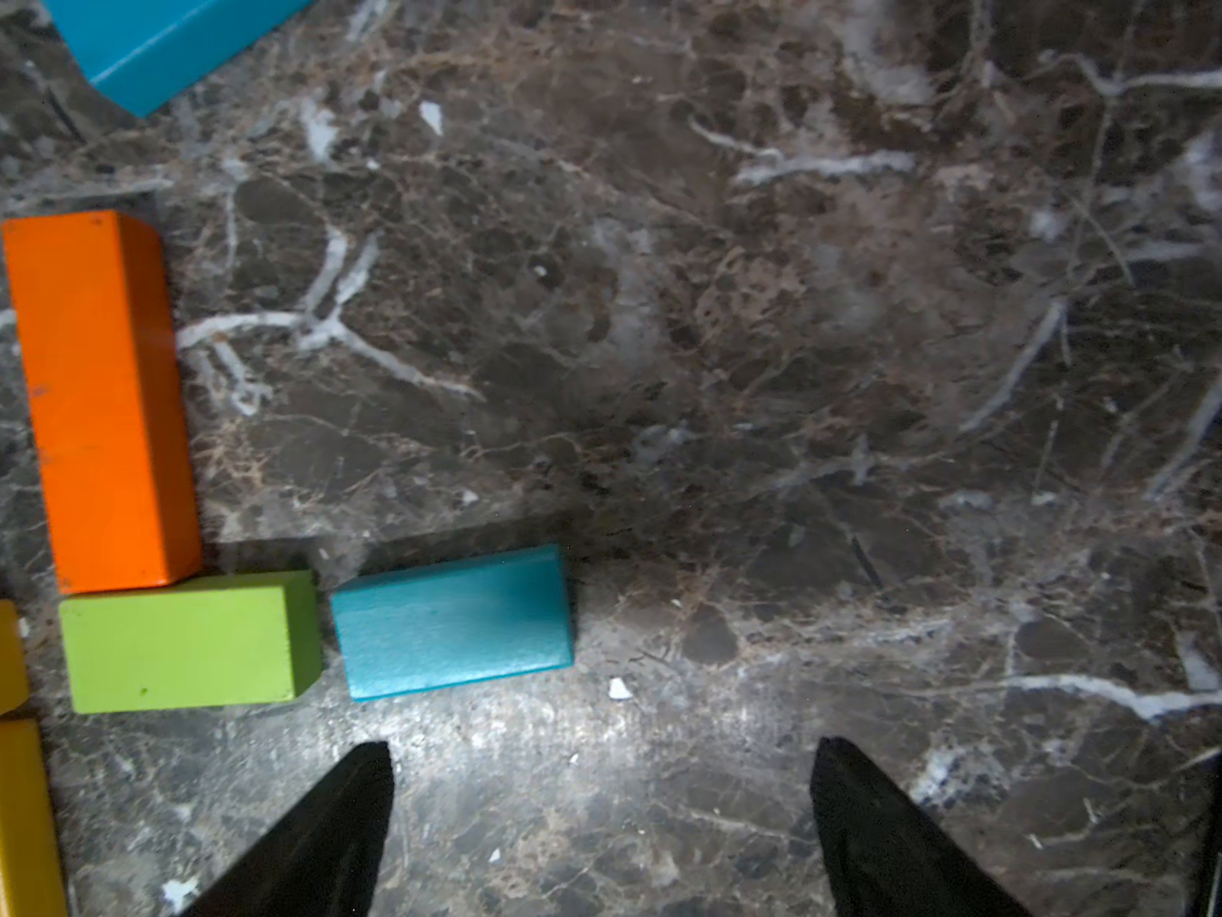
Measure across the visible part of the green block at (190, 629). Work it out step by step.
Actual size ~ 3.1 cm
Edges: (187, 581), (195, 706)
Size in the image = sqrt((195 - 187)**2 + (706 - 581)**2) = 125 px
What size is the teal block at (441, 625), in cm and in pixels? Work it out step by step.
Actual size ~ 6.1 cm
Edges: (340, 642), (568, 604)
Size in the image = sqrt((568 - 340)**2 + (642 - 604)**2) = 231 px
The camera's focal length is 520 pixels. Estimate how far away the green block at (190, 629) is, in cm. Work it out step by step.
Distance from the camera = focal length * actual size / size in the image = 520 * 3.1 / 125 = 12.9 cm
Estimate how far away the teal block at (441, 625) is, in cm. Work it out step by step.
Distance from the camera = focal length * actual size / size in the image = 520 * 6.1 / 231 = 13.7 cm
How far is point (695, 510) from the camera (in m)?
0.148
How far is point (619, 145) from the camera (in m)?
0.140
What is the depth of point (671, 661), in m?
0.152
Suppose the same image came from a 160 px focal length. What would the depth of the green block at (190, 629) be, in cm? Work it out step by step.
Distance from the camera = focal length * actual size / size in the image = 160 * 3.1 / 125 = 4.0 cm
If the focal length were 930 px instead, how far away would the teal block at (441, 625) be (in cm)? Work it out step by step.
Distance from the camera = focal length * actual size / size in the image = 930 * 6.1 / 231 = 24.6 cm
